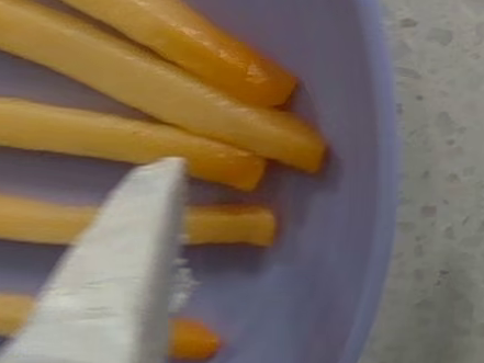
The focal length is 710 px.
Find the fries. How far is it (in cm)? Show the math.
Position in the image: (65, 55)
Endpoints: (68, 77), (90, 25)
Size in pixels = sqrt((90 - 68)^2 + (77 - 25)^2) = 56 px
True size ≈ 1.1 cm
Depth = focal length * true size / size in pixels = 710 * 1.1 / 56 = 13.9 cm
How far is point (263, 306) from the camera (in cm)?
15.2
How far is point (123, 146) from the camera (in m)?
0.143
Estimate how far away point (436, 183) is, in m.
0.136
